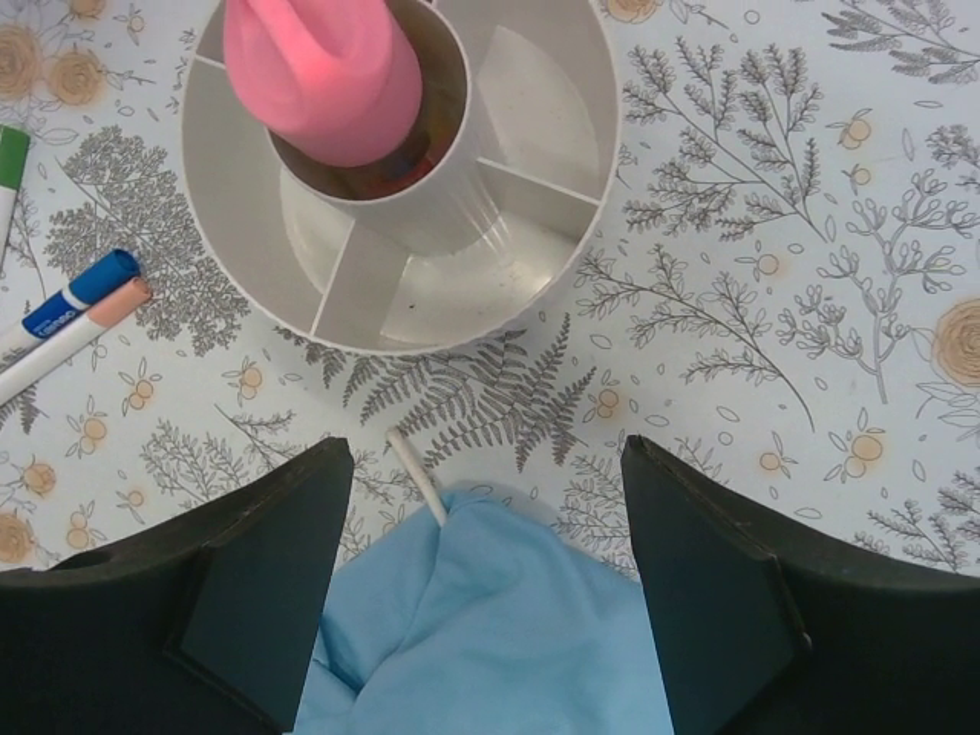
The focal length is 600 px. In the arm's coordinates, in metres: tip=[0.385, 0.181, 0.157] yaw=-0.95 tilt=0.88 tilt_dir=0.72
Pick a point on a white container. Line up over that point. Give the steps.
White container: pixel (423, 268)
Where the gripper would land: (523, 413)
Error right in the picture ≈ -0.044 m
Error up in the picture ≈ 0.067 m
Picture right, in the arm's axes = (cos(yaw), sin(yaw)) = (cos(-0.95), sin(-0.95)) = (0.582, -0.813)
Picture up, in the arm's axes = (-sin(yaw), cos(yaw)) = (0.813, 0.582)
Move = error right * picture right + error up * picture up = -0.044 * (0.582, -0.813) + 0.067 * (0.813, 0.582) = (0.029, 0.075) m
New position = tip + move = (0.385, 0.181) + (0.029, 0.075) = (0.414, 0.256) m
Distance to move = sqrt(0.029^2 + 0.075^2) = 0.080 m
Lined up before the move (within 0.02 m)? 0.080 >= 0.02, so no
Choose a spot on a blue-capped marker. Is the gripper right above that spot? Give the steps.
Blue-capped marker: pixel (117, 268)
Where the gripper would land: (523, 413)
Error right in the picture ≈ -0.202 m
Error up in the picture ≈ 0.070 m
Picture right, in the arm's axes = (cos(yaw), sin(yaw)) = (cos(-0.95), sin(-0.95)) = (0.582, -0.813)
Picture up, in the arm's axes = (-sin(yaw), cos(yaw)) = (0.813, 0.582)
Move = error right * picture right + error up * picture up = -0.202 * (0.582, -0.813) + 0.070 * (0.813, 0.582) = (-0.061, 0.205) m
New position = tip + move = (0.385, 0.181) + (-0.061, 0.205) = (0.324, 0.386) m
Distance to move = sqrt((-0.061)^2 + 0.205^2) = 0.214 m
Lined up (within 0.02 m)? 0.214 >= 0.02, so no
